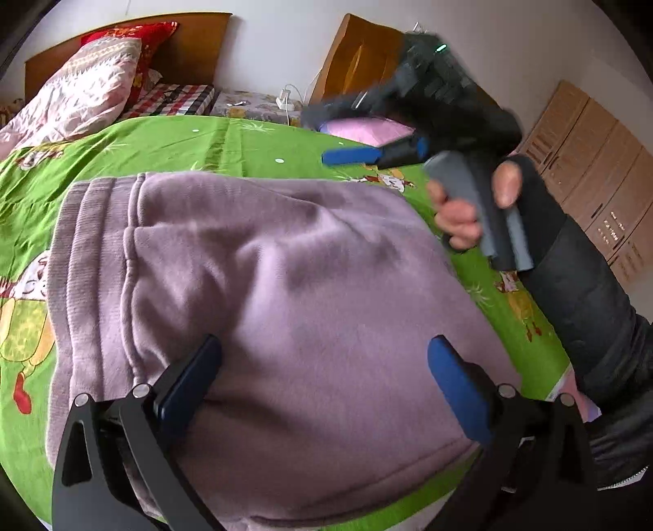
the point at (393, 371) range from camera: 0.137 m
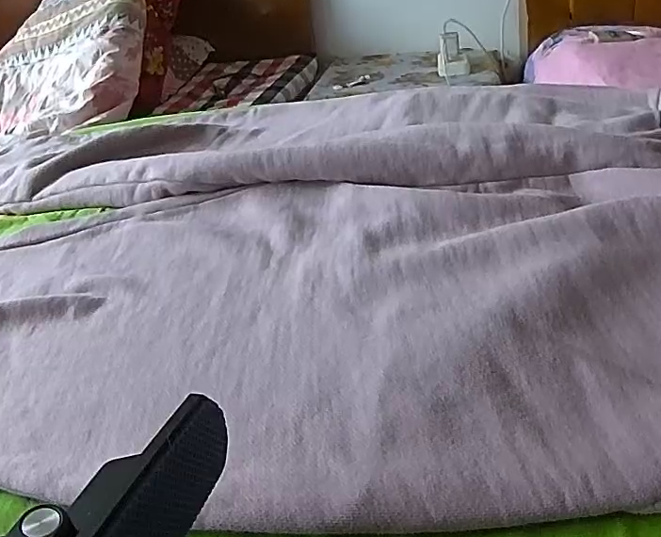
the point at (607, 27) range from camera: 1.239 m
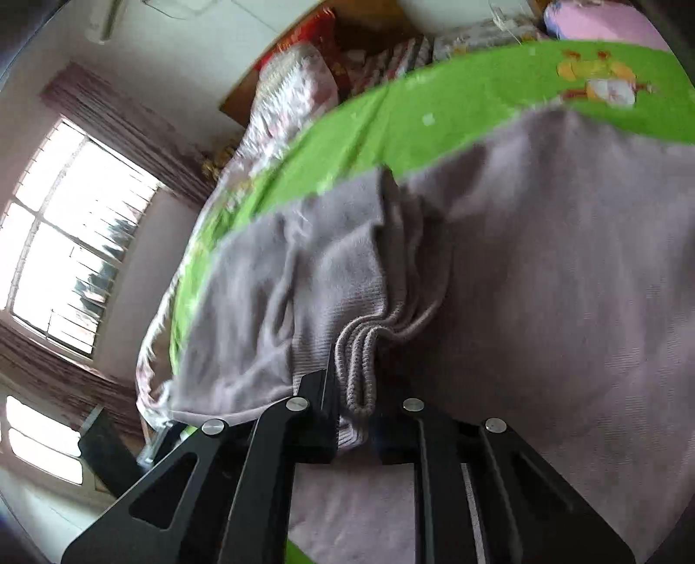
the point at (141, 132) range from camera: 1.485 m
